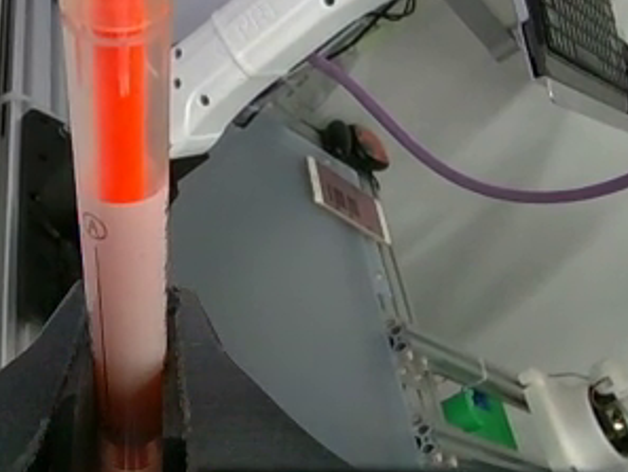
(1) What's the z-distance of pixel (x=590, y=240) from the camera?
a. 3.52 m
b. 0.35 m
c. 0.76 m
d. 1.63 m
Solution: d
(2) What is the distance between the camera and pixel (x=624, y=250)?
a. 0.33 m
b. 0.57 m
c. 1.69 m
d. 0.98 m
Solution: c
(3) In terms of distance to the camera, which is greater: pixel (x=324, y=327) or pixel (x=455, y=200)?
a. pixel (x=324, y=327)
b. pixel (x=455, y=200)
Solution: b
